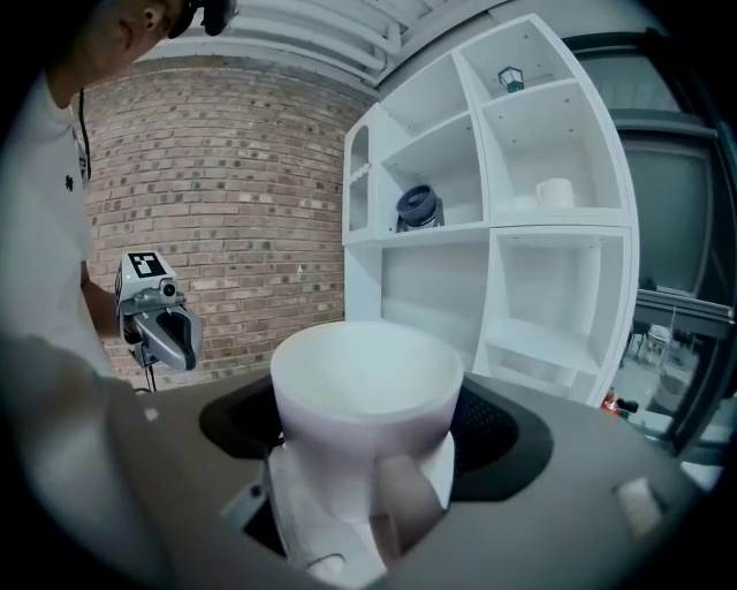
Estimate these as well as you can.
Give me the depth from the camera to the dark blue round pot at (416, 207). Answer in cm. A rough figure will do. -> I'd estimate 54 cm.
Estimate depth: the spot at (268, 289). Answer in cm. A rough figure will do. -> Roughly 83 cm.
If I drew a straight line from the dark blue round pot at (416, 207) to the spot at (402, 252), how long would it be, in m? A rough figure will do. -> That's roughly 0.41 m.
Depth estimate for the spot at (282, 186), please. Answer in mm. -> It's roughly 777 mm from the lens.
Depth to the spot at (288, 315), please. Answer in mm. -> Roughly 903 mm from the viewpoint.
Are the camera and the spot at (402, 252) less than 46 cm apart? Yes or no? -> No
